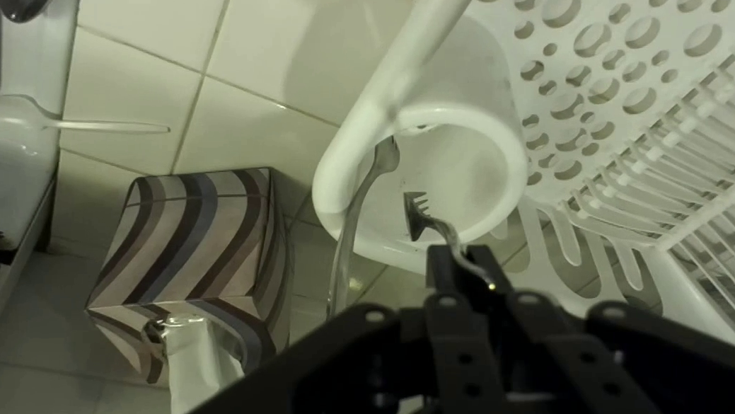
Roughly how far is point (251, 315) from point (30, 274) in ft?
0.831

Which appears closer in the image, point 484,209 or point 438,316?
point 438,316

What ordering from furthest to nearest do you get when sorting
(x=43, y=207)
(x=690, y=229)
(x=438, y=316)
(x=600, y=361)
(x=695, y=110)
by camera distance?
(x=690, y=229) > (x=43, y=207) > (x=695, y=110) > (x=438, y=316) > (x=600, y=361)

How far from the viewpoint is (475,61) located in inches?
12.14

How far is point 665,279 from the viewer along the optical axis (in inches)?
18.65

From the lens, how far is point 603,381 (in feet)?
0.296

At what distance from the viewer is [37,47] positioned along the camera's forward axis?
0.355 meters

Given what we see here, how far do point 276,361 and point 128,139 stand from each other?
35.3cm

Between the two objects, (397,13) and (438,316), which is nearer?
(438,316)

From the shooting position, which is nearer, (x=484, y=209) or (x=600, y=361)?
(x=600, y=361)

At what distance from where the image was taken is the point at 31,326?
44.1cm

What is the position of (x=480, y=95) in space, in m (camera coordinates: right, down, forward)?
(0.061, -0.060, 0.282)

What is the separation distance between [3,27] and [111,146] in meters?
0.101

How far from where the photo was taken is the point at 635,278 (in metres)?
0.455

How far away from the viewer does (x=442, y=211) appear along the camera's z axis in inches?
14.03

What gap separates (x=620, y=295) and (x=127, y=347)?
38.8cm

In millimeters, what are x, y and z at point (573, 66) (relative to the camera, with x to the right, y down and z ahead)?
(144, -98, 366)

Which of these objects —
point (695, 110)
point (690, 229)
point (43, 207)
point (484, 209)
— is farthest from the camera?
point (690, 229)

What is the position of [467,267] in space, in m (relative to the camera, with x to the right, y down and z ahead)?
(0.029, 0.018, 0.151)

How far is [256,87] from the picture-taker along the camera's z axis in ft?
1.234

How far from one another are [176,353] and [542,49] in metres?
0.320

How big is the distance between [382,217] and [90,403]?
29.5 centimetres

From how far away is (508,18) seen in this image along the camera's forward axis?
1.102 feet
